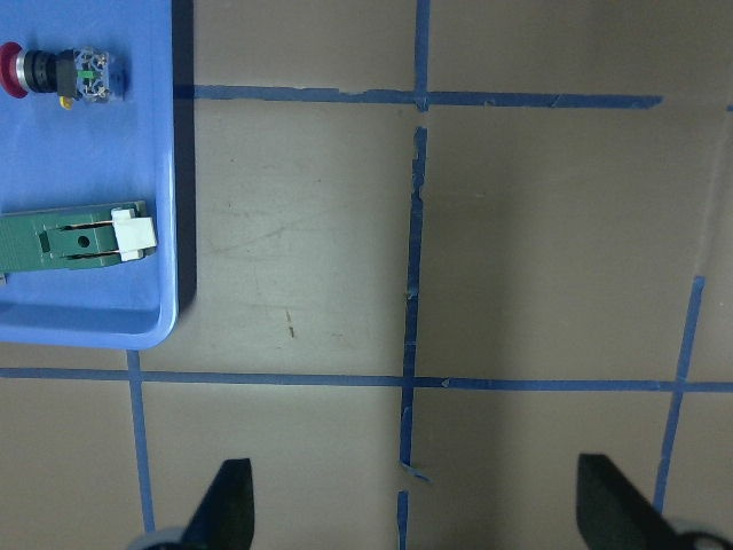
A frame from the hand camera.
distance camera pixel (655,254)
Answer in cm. About 43.9 cm
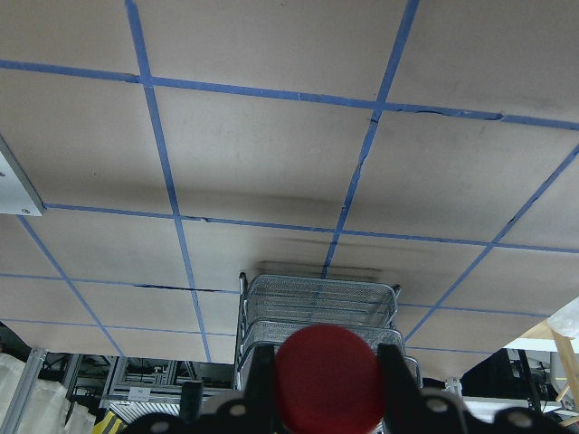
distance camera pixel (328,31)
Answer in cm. About 37.5 cm
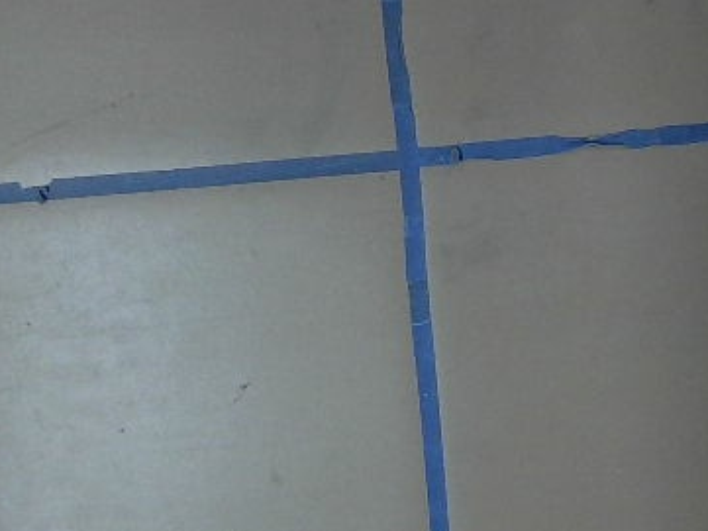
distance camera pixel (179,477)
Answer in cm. About 49.3 cm
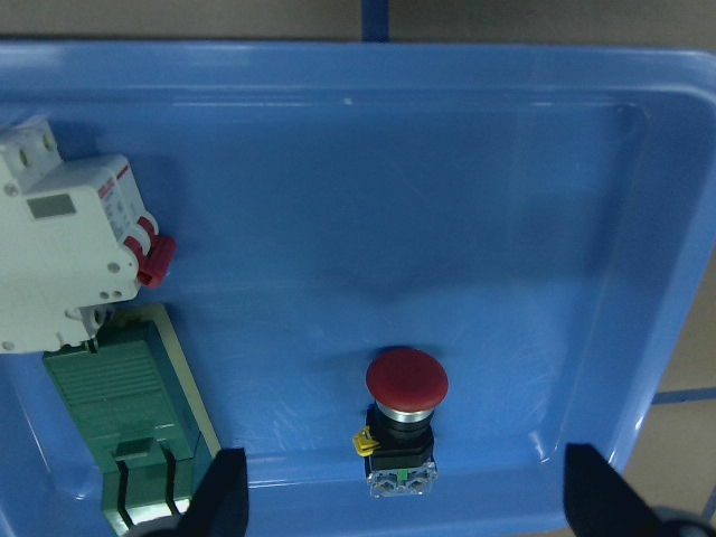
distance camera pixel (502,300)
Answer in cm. About 24.7 cm
